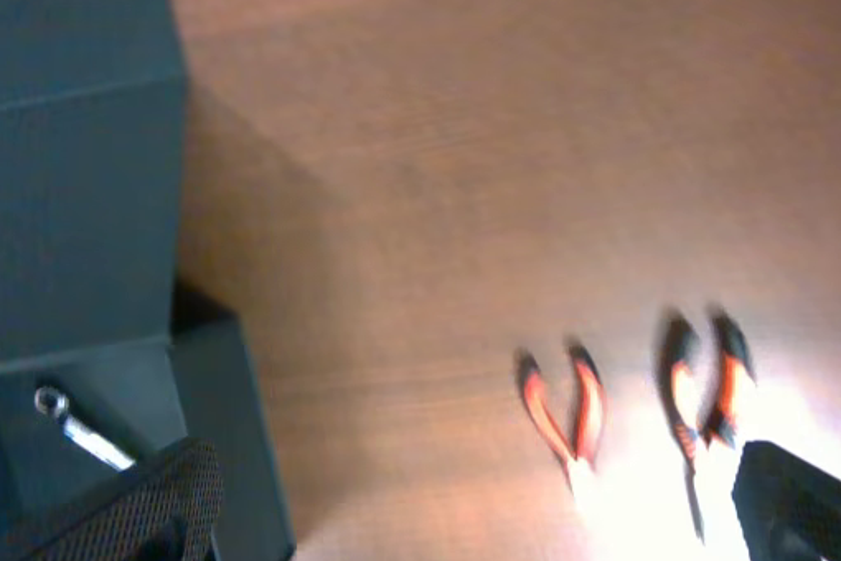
the container at x=53, y=223 separation from fingertips (centimetres):
35.4
the wrench at x=81, y=434 lateral side:
left
the wrench at x=81, y=434 z-depth (centimetres):
37.4
